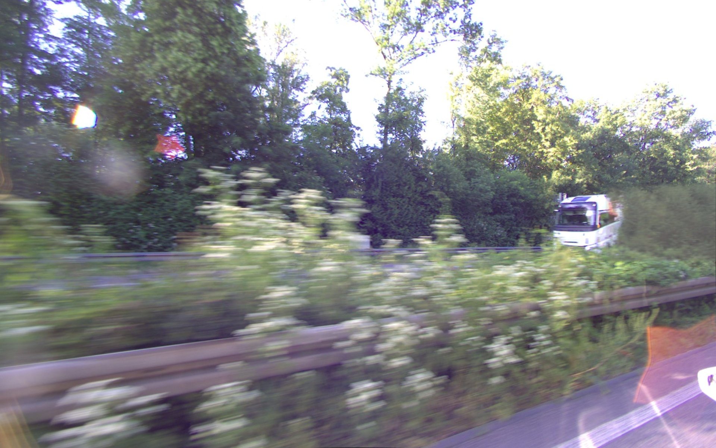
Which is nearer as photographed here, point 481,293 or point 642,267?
point 481,293

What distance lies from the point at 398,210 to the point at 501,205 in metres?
10.1

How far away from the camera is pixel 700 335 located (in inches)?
203

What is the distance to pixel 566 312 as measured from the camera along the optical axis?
3.77 m

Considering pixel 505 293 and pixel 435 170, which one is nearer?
pixel 505 293

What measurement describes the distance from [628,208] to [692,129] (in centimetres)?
3979

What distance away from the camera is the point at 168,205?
16.9m

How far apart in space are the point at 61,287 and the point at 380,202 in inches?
668

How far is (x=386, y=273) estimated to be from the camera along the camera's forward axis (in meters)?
3.21

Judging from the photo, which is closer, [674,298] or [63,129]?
[674,298]

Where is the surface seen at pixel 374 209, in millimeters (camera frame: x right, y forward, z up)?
(871, 22802, 1046)

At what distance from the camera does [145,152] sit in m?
16.4

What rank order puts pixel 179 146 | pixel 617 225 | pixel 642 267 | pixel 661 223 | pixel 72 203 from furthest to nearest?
1. pixel 661 223
2. pixel 617 225
3. pixel 179 146
4. pixel 72 203
5. pixel 642 267

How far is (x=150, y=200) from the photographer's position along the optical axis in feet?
54.5

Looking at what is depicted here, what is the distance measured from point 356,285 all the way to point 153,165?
17.7 m

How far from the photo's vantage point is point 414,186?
24989 mm

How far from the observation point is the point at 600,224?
20456 millimetres

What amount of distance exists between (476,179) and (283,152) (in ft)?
52.7

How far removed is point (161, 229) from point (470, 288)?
16.1 meters

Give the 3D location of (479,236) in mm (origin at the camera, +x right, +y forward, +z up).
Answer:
(8612, 26727, -709)

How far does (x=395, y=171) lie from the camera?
80.8ft

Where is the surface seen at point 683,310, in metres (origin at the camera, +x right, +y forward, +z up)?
(5.68, 6.46, -1.42)

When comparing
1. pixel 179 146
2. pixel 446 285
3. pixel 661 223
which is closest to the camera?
pixel 446 285
